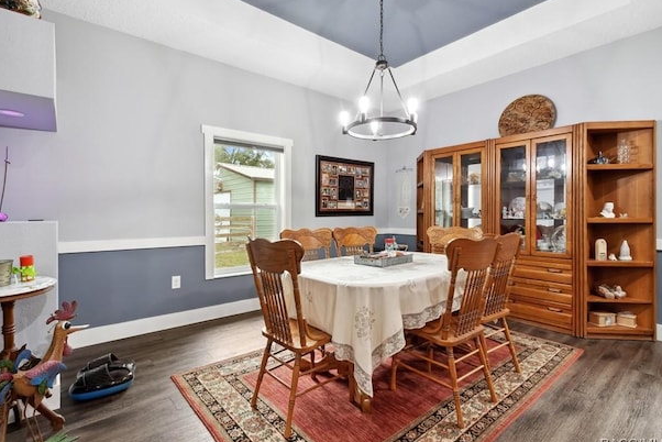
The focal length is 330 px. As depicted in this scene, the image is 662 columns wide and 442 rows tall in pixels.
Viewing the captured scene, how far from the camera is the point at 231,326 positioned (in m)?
3.25

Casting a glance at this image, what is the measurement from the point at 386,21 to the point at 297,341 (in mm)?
3139

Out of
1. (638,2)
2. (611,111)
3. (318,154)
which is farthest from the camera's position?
(318,154)

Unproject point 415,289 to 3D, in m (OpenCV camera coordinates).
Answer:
(0.47, 0.38, 1.82)

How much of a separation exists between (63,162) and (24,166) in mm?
237

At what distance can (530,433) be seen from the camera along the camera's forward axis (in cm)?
165

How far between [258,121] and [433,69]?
2178mm

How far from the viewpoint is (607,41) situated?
3098 millimetres

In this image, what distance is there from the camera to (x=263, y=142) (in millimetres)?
3779

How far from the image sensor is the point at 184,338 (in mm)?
2921

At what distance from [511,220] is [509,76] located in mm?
1691

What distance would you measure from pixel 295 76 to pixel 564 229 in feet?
10.8

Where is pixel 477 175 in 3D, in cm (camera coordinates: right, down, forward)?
(171, -53, 381)

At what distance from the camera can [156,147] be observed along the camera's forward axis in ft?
10.1

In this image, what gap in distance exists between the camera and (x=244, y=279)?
370 cm

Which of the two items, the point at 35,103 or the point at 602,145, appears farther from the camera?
the point at 602,145

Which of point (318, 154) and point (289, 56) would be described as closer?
point (289, 56)

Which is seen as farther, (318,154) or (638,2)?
(318,154)

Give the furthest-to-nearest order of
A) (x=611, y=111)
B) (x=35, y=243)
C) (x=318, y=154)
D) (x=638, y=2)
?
(x=318, y=154) → (x=611, y=111) → (x=638, y=2) → (x=35, y=243)

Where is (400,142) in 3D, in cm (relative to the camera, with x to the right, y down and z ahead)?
(107, -120, 499)

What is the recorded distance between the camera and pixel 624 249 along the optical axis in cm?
302

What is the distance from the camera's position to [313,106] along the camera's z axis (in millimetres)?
4257

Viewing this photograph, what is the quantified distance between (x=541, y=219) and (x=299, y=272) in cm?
293
